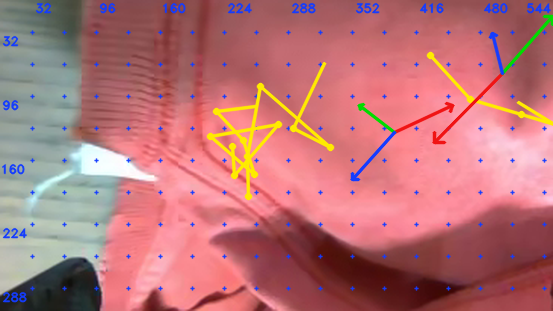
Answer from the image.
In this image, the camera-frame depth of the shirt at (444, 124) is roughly 10.4 cm.
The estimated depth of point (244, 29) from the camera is 9.3 cm.
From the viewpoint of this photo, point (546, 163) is 10.9 cm away.
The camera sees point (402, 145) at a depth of 10.8 cm.
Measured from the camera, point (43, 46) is 12.2 cm away.
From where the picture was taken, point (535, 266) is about 12.4 cm away.
